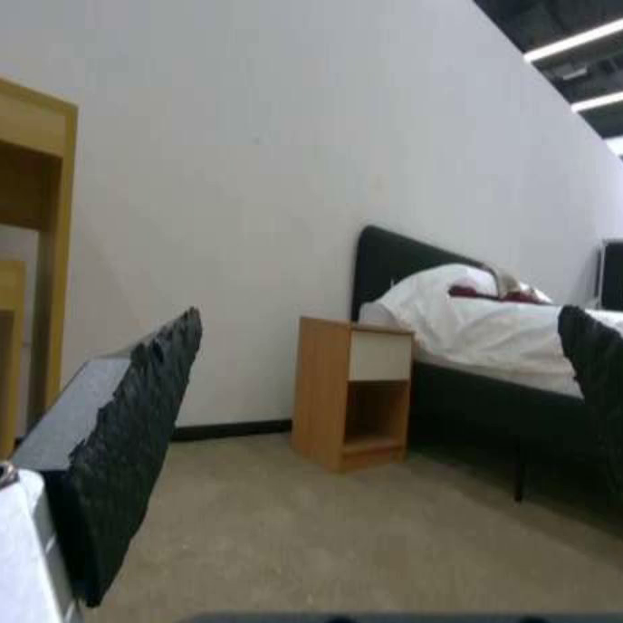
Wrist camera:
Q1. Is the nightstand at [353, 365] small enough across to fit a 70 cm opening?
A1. Yes

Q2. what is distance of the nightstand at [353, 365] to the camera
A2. The nightstand at [353, 365] sits about 170.7 cm away.

